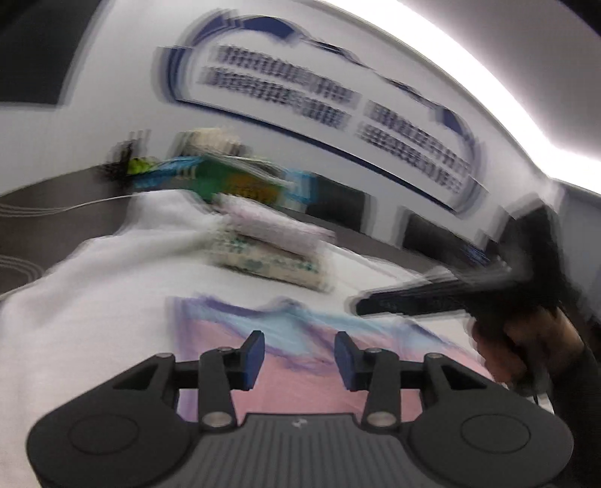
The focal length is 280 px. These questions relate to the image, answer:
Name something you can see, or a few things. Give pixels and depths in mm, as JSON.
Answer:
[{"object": "white towel", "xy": [83, 319], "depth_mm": 204}]

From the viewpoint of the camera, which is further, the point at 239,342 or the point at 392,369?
the point at 239,342

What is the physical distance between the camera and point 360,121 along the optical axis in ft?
8.102

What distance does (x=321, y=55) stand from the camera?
2.114 m

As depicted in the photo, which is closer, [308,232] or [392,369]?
[392,369]

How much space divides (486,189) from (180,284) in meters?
3.893

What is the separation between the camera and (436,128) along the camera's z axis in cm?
259.6

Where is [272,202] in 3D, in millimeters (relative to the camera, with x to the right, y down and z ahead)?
(-80, -193, 760)

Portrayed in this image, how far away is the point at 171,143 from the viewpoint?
2.212 meters

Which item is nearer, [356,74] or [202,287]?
[202,287]

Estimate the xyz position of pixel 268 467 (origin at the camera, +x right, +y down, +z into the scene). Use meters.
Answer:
(-0.006, 0.038, 0.044)

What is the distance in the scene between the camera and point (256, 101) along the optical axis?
7.317 ft

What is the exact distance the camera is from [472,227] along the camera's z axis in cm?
319.7

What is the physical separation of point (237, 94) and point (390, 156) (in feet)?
5.431

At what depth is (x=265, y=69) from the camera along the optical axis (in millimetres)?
2103

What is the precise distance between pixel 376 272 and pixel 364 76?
99.76 inches

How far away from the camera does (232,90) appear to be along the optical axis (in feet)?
7.033

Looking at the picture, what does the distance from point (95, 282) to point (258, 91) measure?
2576 mm
